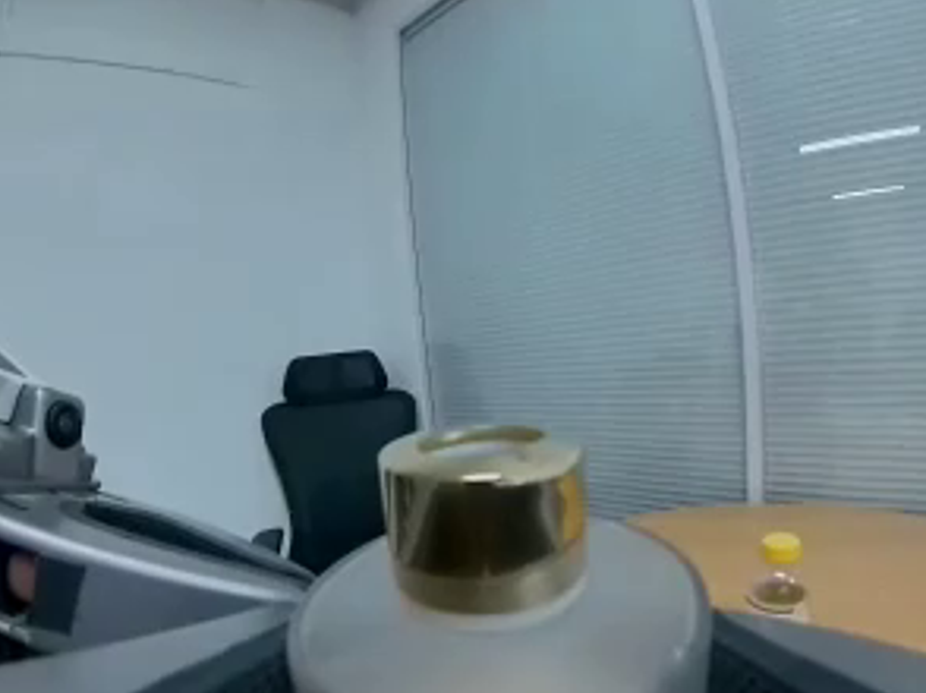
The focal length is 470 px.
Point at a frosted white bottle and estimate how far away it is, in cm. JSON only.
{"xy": [496, 672], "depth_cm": 5.7}
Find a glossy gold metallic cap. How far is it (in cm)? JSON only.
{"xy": [483, 511], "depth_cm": 6.2}
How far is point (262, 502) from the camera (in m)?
1.449
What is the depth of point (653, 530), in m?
0.917
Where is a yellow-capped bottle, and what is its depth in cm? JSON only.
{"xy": [776, 593], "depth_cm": 42.6}
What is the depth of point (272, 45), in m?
1.479
